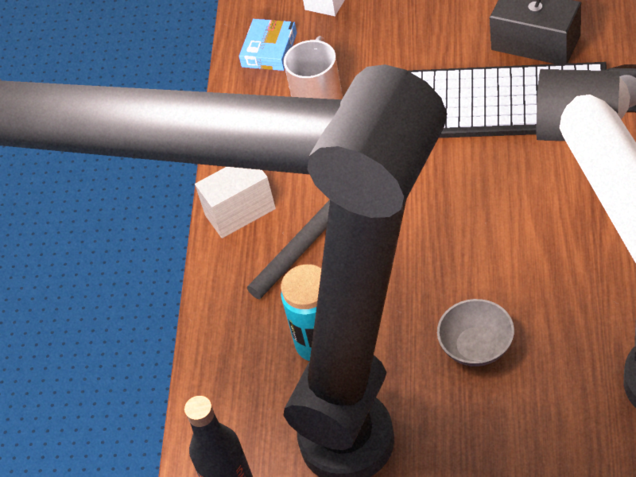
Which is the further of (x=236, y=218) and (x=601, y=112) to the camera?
(x=236, y=218)

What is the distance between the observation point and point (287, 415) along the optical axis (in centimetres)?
162.9

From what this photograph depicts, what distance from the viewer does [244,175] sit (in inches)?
76.16

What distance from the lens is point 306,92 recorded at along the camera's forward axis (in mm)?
2023

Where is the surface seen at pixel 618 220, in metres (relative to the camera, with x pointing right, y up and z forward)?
(0.320, 0.019, 1.466)

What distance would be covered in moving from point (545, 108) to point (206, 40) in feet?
5.707

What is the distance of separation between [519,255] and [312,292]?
32.7 cm

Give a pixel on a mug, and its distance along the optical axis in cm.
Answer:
(311, 65), 208.0 cm

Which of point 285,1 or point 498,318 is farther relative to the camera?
point 285,1

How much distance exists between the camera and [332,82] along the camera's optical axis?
202.6cm

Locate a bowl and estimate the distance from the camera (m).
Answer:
(475, 331), 1.807 m

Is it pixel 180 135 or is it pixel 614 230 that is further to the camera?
pixel 614 230

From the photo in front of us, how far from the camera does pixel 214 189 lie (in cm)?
192.6

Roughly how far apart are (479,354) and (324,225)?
30.0 cm

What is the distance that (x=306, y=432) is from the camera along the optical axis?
1.645 m

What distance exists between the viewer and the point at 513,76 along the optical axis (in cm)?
205.4

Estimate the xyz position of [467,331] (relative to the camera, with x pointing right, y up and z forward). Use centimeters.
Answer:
(19.7, -12.3, 180.8)

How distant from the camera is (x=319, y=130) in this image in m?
1.201

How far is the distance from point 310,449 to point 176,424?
0.198 meters
